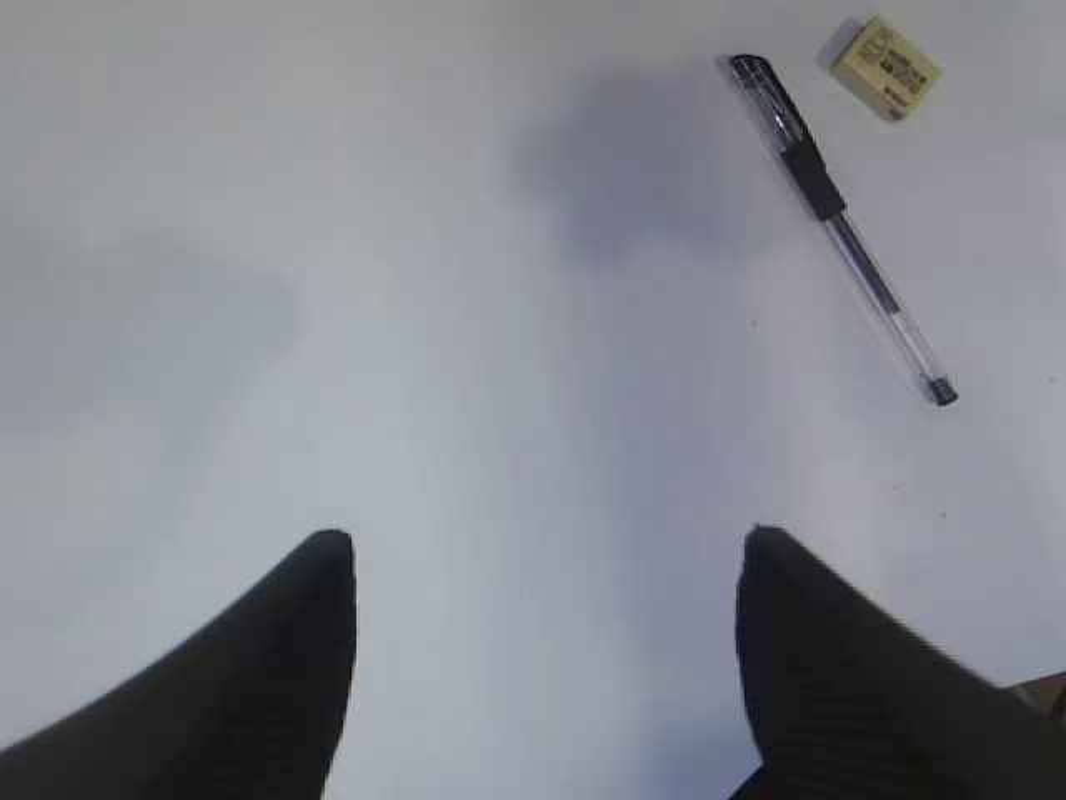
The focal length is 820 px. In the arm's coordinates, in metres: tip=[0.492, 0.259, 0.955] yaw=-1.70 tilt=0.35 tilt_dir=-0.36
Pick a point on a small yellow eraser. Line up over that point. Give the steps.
Small yellow eraser: pixel (883, 67)
Going straight down, the gripper lands at: (500, 447)
Gap right in the picture ≈ 0.136 m
Gap up in the picture ≈ 0.139 m
Picture right, in the arm's axes = (cos(yaw), sin(yaw)) = (cos(-1.70), sin(-1.70)) = (-0.129, -0.992)
Picture up, in the arm's axes = (-sin(yaw), cos(yaw)) = (0.992, -0.129)
Move = gap right × picture right + gap up × picture up = 0.136 × (-0.129, -0.992) + 0.139 × (0.992, -0.129) = (0.120, -0.153) m
Target = tip + move = (0.492, 0.259) + (0.120, -0.153) = (0.612, 0.106) m
Length of the move = √(0.120² + (-0.153)²) = 0.194 m
Lined up before the move (within 0.02 m)? 0.194 ≥ 0.02, so no
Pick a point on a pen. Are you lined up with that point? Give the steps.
Pen: pixel (772, 107)
Going straight down, the gripper lands at: (500, 447)
Gap right in the picture ≈ 0.098 m
Gap up in the picture ≈ 0.125 m
Picture right, in the arm's axes = (cos(yaw), sin(yaw)) = (cos(-1.70), sin(-1.70)) = (-0.129, -0.992)
Picture up, in the arm's axes = (-sin(yaw), cos(yaw)) = (0.992, -0.129)
Move = gap right × picture right + gap up × picture up = 0.098 × (-0.129, -0.992) + 0.125 × (0.992, -0.129) = (0.111, -0.113) m
Target = tip + move = (0.492, 0.259) + (0.111, -0.113) = (0.603, 0.146) m
Length of the move = √(0.111² + (-0.113)²) = 0.158 m
Lined up (within 0.02 m)? 0.158 ≥ 0.02, so no
